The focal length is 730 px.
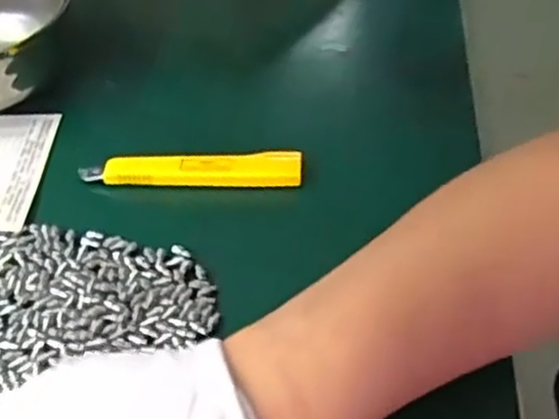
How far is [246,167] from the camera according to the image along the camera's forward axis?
0.412 metres

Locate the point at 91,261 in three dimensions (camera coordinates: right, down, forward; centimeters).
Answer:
(-9.9, 2.7, 37.5)

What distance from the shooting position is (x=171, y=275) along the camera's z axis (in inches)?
14.44

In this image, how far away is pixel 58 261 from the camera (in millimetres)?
376

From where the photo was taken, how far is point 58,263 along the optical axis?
0.375 meters

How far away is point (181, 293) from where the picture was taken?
0.359 meters

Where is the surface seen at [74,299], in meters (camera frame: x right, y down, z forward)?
(-0.103, 0.045, 0.355)

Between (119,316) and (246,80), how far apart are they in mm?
195

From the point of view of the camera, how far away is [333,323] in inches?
9.93

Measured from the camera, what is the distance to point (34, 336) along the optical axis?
1.128 ft

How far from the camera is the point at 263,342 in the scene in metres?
0.249

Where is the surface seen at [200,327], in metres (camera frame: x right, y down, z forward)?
(-0.038, 0.056, 0.346)

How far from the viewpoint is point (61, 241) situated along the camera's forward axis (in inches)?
15.17
